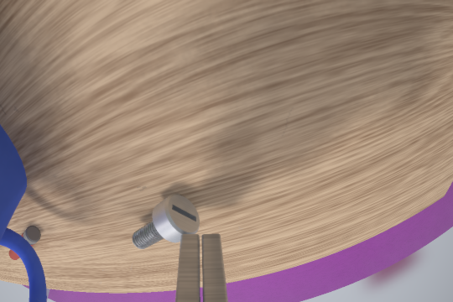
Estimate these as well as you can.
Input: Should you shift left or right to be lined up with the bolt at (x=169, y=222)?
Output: Left
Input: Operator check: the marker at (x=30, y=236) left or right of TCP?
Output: Left
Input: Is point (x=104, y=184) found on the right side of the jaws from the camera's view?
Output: No
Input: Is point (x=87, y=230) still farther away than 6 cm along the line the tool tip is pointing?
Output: No
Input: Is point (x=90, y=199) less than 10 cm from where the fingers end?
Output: Yes
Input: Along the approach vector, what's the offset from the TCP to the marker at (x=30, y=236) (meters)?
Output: 0.020 m
